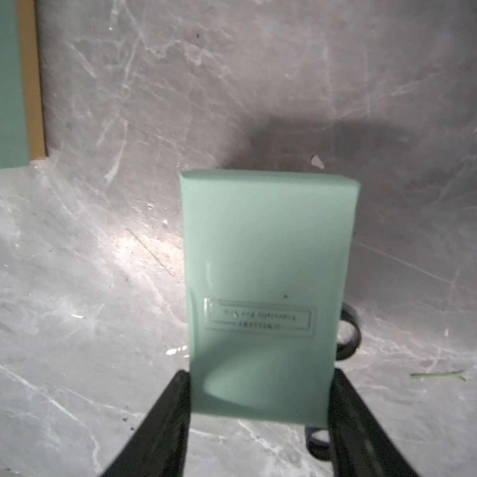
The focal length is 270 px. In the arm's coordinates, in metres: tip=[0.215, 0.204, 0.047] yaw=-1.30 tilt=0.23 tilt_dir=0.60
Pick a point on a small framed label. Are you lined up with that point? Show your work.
Small framed label: pixel (260, 320)
Where the gripper would land: (251, 386)
Error right in the image ≈ 0.002 m
Error up in the image ≈ 0.027 m
Image right, in the arm's axes = (cos(yaw), sin(yaw)) = (cos(-1.30), sin(-1.30)) = (0.267, -0.964)
Image up, in the arm's axes = (-sin(yaw), cos(yaw)) = (0.964, 0.267)
Move = error right × image right + error up × image up = 0.002 × (0.267, -0.964) + 0.027 × (0.964, 0.267) = (0.027, 0.005) m
New position = tip + move = (0.215, 0.204) + (0.027, 0.005) = (0.242, 0.209) m
Distance to move = √(0.027² + 0.005²) = 0.027 m
Lined up (within 0.02 m)? 0.027 ≥ 0.02, so no
